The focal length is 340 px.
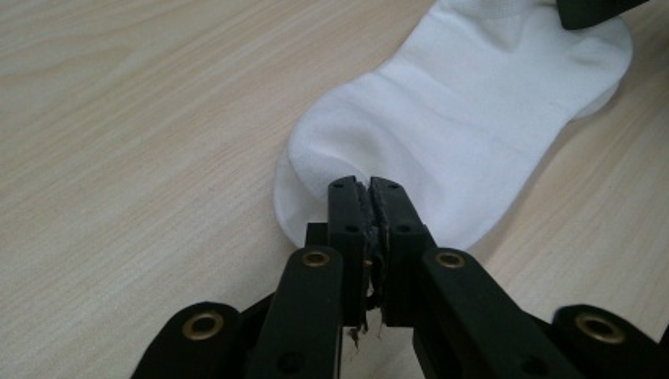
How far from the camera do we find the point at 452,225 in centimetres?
11.7

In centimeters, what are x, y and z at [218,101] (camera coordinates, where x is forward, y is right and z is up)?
(15.3, -5.2, 3.9)

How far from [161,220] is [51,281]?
0.039m

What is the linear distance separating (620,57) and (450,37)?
85mm

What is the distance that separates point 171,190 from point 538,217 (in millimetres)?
148

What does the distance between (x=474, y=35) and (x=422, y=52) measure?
0.106 feet

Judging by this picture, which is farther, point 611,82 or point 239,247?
point 611,82

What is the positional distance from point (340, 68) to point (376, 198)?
0.098 metres

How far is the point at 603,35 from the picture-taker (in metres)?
0.175

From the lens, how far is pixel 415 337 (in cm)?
7.7

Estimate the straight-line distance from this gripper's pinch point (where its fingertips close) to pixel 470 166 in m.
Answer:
0.051

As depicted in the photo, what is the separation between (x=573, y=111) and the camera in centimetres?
16.1

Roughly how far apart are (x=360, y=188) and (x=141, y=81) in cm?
12.2

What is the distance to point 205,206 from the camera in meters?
0.131

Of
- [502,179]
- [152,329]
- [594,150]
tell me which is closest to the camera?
[152,329]

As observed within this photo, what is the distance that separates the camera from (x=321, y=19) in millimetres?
183

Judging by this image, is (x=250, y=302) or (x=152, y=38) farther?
(x=152, y=38)

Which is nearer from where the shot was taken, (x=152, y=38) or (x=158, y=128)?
(x=158, y=128)

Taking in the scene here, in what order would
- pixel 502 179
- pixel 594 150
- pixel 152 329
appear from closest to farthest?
pixel 152 329, pixel 502 179, pixel 594 150

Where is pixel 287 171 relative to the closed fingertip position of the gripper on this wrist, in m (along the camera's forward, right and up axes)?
(0.005, -0.026, 0.014)

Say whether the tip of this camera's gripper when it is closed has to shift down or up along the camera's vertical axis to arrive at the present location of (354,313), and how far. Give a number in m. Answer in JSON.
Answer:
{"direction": "down", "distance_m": 0.020}

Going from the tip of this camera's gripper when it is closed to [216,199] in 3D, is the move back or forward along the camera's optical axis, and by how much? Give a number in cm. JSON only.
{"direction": "forward", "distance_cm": 1.9}

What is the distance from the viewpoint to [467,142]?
0.142 metres

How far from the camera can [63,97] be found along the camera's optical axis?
0.148m

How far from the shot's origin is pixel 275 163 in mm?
142

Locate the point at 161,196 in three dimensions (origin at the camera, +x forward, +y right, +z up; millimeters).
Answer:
(131, -67, -3)

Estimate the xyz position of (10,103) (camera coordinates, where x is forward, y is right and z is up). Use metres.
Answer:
(0.144, -0.138, 0.037)
